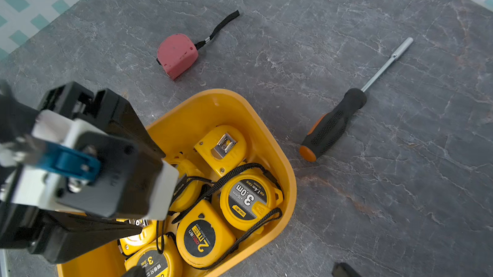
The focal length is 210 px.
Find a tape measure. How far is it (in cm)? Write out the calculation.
Pixel: (206, 237)
Edge pixels: (180, 253), (222, 219)
Size in the image = √((222 - 180)² + (253 - 219)²) = 54 px
Real size ≈ 5.6 cm
Distance from the camera = focal length × real size / size in the image = 210 × 5.6 / 54 = 21.8 cm
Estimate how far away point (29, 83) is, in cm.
40.3
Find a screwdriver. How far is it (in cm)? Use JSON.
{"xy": [329, 128], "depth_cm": 22.5}
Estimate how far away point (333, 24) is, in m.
0.300
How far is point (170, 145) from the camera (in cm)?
26.0
